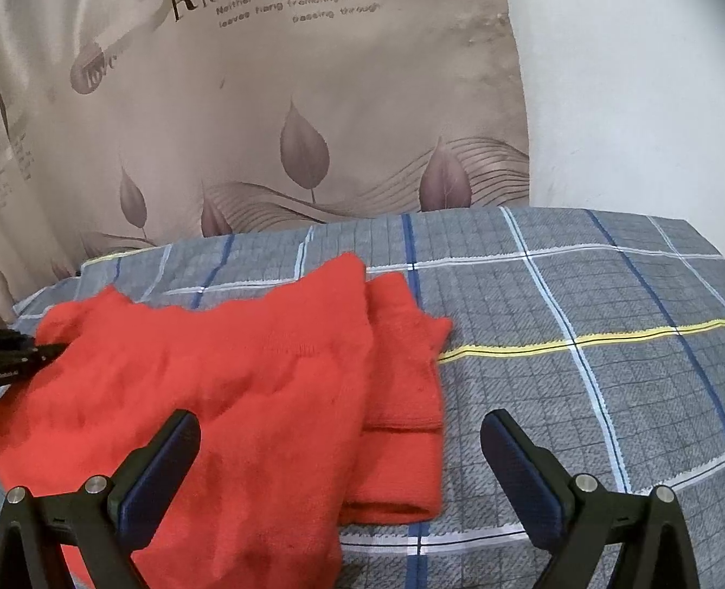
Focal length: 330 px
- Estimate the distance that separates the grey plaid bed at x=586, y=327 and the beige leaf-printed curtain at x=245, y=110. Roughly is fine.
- 354 mm
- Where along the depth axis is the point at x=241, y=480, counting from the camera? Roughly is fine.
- 120 mm
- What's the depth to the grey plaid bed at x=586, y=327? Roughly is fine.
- 192 mm
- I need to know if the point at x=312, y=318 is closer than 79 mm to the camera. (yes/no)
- no
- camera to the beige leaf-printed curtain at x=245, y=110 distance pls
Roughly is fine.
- 287 mm
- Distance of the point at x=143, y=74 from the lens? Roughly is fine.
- 264 mm
